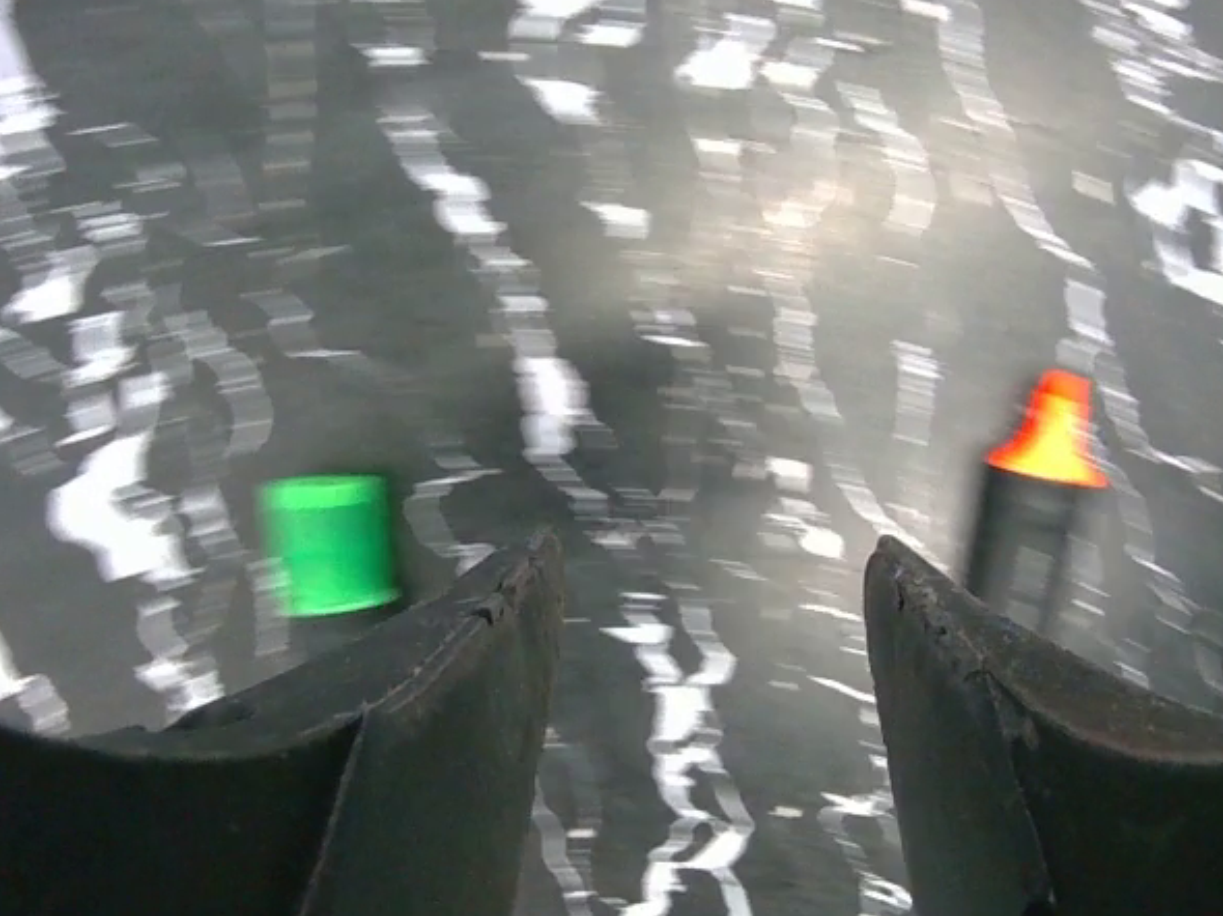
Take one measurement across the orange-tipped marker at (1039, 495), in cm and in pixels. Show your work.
Actual span ≈ 2.7 cm
Edge pixels: (985, 475), (1078, 510)
Span in the image = √((1078 - 985)² + (510 - 475)²) = 99 px
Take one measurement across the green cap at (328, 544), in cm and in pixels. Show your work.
Actual span ≈ 3.5 cm
Edge pixels: (321, 477), (336, 611)
Span in the image = √((336 - 321)² + (611 - 477)²) = 135 px
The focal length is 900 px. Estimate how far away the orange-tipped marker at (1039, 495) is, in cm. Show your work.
Distance = focal length × actual span / span in the image = 900 × 2.7 / 99 = 24.5 cm
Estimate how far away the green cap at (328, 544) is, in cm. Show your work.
Distance = focal length × actual span / span in the image = 900 × 3.5 / 135 = 23.3 cm
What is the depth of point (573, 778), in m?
0.261
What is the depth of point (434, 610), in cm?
10.7
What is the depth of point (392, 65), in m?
0.232
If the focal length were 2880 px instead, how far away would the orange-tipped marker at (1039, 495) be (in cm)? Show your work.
Distance = focal length × actual span / span in the image = 2880 × 2.7 / 99 = 78.5 cm
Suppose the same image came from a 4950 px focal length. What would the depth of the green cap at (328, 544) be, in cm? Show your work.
Distance = focal length × actual span / span in the image = 4950 × 3.5 / 135 = 128.3 cm
